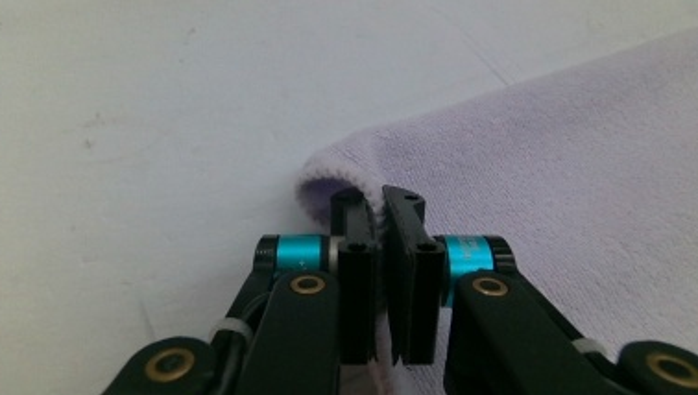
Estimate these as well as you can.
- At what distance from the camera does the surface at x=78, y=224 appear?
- Approx. 0.107 m.
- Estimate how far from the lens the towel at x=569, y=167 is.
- Approx. 0.141 m.
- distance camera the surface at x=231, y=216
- Approx. 0.114 m.
